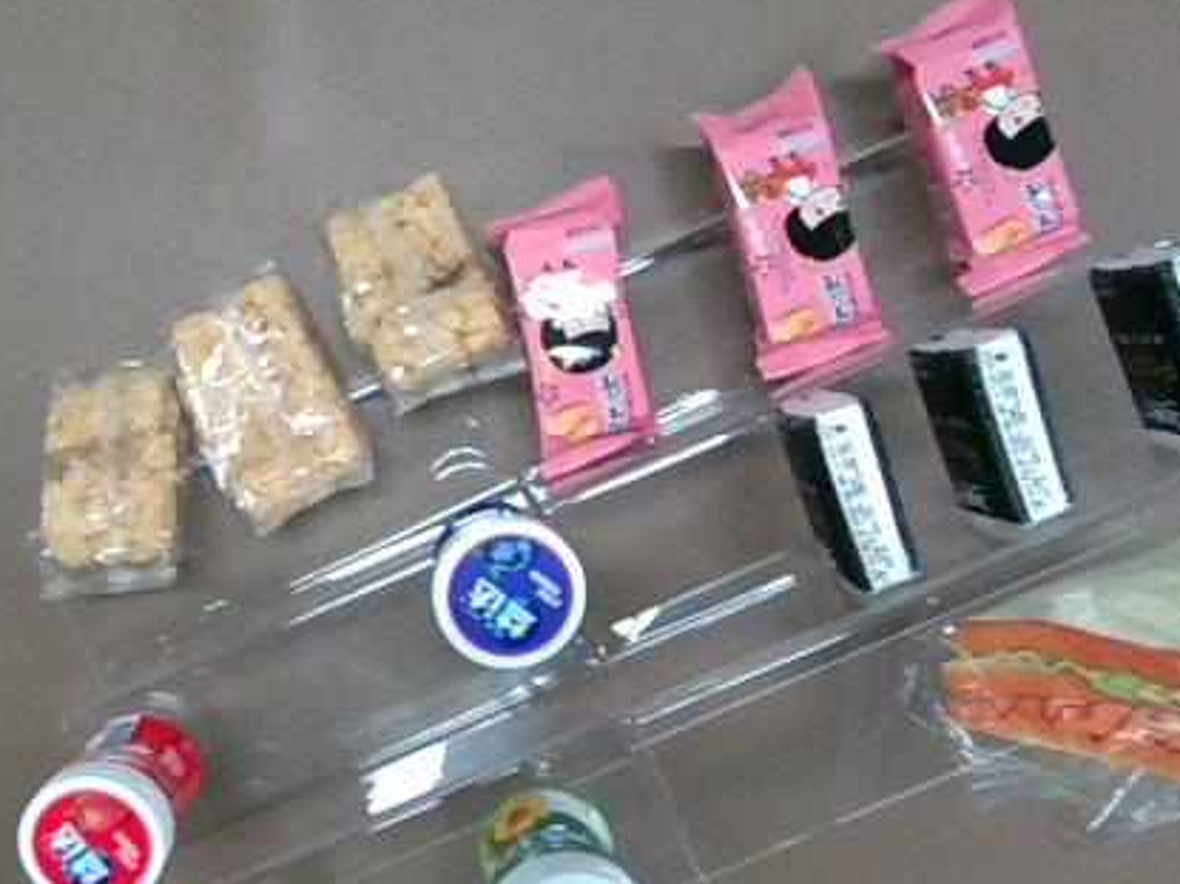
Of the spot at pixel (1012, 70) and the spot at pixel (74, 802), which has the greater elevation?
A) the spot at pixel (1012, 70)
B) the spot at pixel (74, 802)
B)
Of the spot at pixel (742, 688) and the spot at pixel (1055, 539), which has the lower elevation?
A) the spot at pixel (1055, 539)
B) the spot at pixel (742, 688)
B)
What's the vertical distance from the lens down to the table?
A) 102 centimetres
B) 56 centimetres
B)
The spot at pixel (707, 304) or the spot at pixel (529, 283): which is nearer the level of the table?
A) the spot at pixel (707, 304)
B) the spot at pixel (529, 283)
A)
